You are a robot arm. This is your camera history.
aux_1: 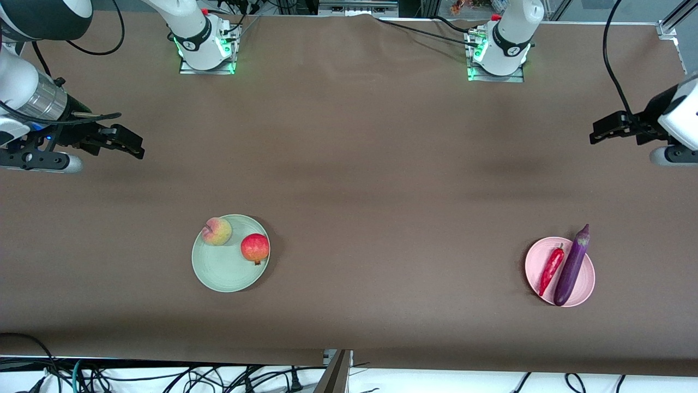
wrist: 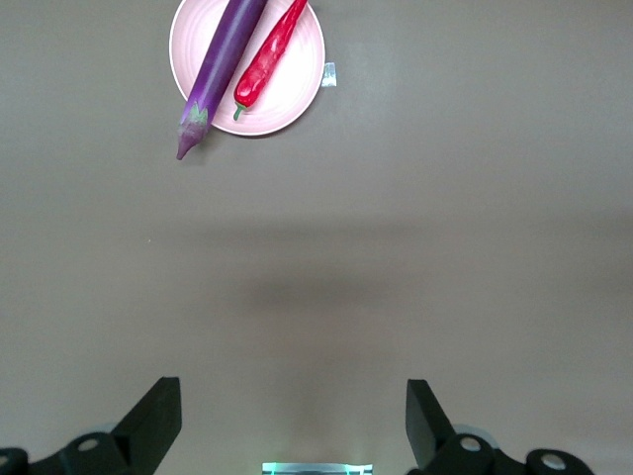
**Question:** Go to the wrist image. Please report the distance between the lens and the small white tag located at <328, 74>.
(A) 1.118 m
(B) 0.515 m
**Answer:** B

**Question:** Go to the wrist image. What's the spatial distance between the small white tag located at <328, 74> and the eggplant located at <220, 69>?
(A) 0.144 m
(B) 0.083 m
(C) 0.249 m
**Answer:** A

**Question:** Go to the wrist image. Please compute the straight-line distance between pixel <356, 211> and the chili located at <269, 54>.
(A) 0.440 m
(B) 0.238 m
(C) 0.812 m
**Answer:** B

